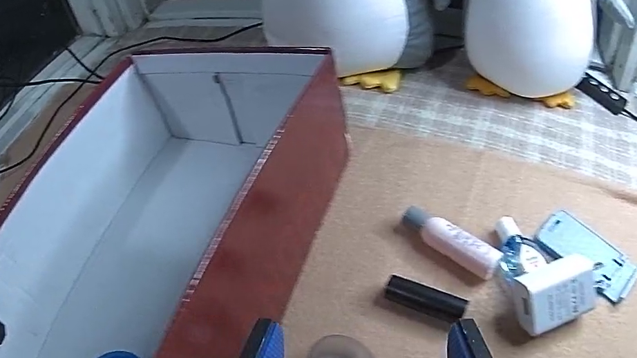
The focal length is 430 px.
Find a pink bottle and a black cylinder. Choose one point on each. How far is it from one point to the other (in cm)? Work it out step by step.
Pink bottle: at (452, 242), depth ≈ 27.1 cm
Black cylinder: at (425, 294), depth ≈ 25.5 cm
Difference across the image ≈ 3.7 cm
Depth difference = 27.1 - 25.5 = 1.6 cm
Distance = √(difference across the image² + depth difference²) = √(3.7² + 1.6²) = 4.0 cm
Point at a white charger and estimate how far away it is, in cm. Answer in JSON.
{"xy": [556, 294], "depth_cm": 22.8}
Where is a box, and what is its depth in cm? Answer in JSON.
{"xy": [266, 224], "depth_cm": 22.3}
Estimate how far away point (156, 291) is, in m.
0.286
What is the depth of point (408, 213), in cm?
29.1
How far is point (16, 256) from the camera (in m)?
0.230
